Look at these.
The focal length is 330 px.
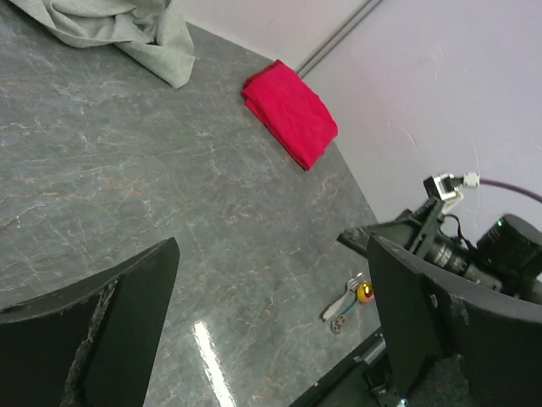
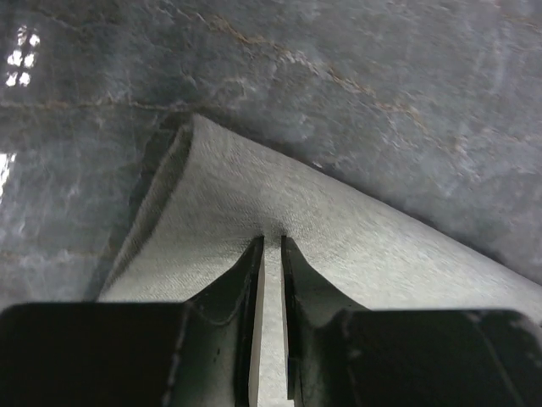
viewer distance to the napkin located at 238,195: 0.142 m.
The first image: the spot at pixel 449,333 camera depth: 0.081 m.
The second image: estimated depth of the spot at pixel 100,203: 0.125 m.
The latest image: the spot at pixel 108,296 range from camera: 0.141 m.
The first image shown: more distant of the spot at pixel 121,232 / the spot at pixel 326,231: The spot at pixel 326,231.
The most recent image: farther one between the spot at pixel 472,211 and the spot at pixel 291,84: The spot at pixel 472,211.
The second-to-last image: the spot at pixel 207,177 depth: 0.491 m.
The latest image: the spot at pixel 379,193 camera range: 0.183 m.
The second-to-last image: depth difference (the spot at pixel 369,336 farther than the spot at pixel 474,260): 0.159 m.
